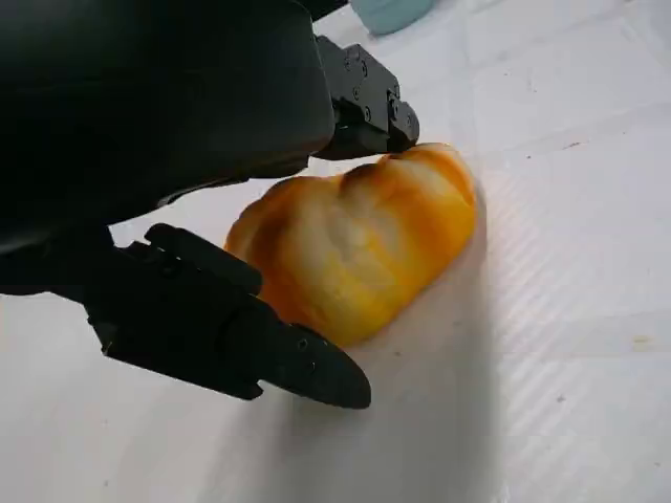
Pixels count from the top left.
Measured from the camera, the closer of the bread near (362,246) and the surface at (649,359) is the surface at (649,359).
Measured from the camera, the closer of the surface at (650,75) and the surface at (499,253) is the surface at (499,253).
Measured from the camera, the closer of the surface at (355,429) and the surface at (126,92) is the surface at (126,92).
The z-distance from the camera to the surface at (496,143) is 0.195 m.
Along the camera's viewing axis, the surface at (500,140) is 0.194 m out.
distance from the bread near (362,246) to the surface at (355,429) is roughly 0.060 m
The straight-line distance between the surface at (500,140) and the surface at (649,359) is 0.120 m.
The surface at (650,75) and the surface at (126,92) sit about 0.208 m from each other.
